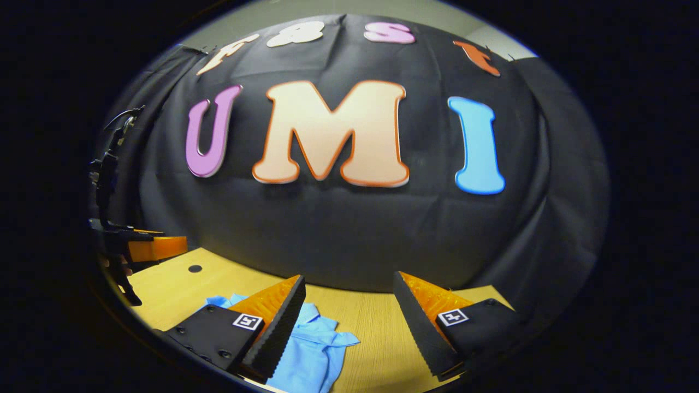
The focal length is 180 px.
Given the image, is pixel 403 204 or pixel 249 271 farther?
pixel 249 271

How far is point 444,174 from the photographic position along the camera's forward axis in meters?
0.352

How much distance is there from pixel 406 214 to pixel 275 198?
305 millimetres

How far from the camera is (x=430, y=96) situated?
345 mm

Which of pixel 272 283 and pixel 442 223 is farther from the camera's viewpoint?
pixel 272 283

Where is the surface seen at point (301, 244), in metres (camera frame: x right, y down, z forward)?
(-0.120, 0.121, 0.409)

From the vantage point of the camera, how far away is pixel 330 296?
40.1 cm

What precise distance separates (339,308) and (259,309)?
0.365m

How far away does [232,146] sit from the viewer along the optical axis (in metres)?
0.361

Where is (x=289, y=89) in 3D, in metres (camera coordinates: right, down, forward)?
(-0.158, -0.329, 0.345)

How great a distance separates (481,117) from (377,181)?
392 millimetres

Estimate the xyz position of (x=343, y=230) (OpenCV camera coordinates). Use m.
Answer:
(-0.015, 0.074, 0.389)

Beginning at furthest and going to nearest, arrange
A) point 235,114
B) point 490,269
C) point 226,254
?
1. point 226,254
2. point 490,269
3. point 235,114

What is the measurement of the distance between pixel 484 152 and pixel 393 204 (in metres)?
0.298

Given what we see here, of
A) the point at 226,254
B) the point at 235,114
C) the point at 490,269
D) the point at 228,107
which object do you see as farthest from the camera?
the point at 226,254

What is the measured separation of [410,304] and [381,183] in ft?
0.982

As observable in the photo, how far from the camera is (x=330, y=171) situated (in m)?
0.367

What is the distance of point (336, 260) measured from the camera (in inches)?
16.04

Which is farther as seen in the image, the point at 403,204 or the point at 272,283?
the point at 272,283

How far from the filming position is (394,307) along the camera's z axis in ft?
1.176

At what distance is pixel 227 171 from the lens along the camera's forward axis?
0.382 metres

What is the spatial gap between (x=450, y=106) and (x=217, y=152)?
64.0cm

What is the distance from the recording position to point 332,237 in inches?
15.55
